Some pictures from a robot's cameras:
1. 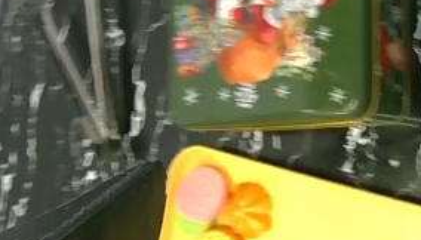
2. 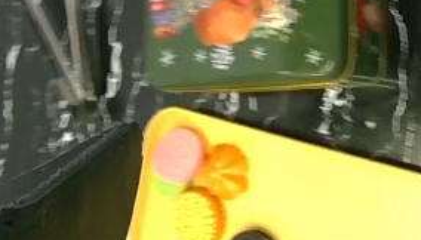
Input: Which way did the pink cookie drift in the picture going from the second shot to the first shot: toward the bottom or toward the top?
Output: Toward the bottom
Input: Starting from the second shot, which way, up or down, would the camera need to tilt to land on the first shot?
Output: Up
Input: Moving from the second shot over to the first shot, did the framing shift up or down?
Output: Up
